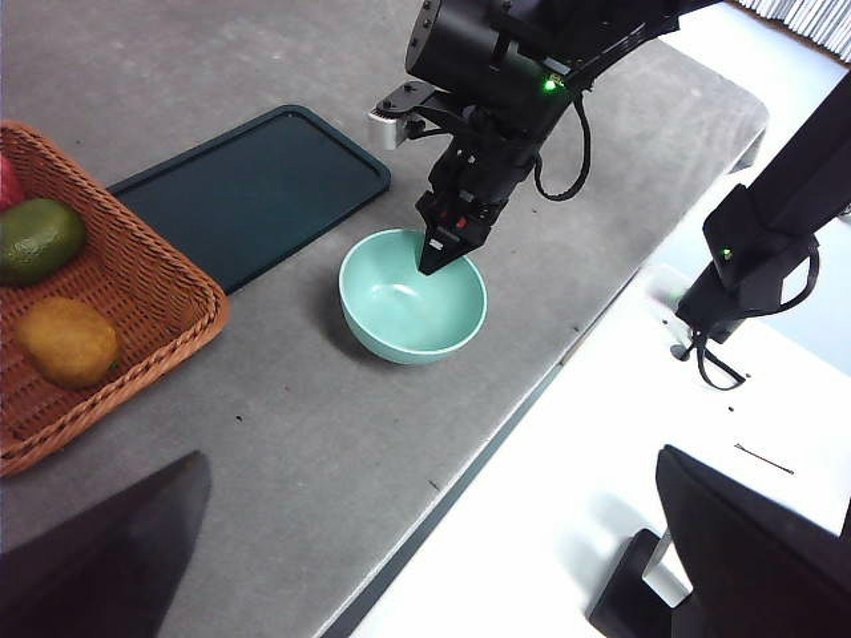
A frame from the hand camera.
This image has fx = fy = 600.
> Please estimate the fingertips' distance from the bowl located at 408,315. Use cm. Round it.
43 centimeters
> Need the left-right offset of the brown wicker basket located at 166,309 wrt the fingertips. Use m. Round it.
left by 0.21 meters
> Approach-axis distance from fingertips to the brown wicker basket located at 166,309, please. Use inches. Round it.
14 inches
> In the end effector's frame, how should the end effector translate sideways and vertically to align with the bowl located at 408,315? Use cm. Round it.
left by 3 centimeters; down by 12 centimeters
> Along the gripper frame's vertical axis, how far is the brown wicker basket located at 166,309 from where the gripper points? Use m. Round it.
down by 0.09 meters
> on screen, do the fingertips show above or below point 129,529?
above
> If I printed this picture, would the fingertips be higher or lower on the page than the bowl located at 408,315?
lower
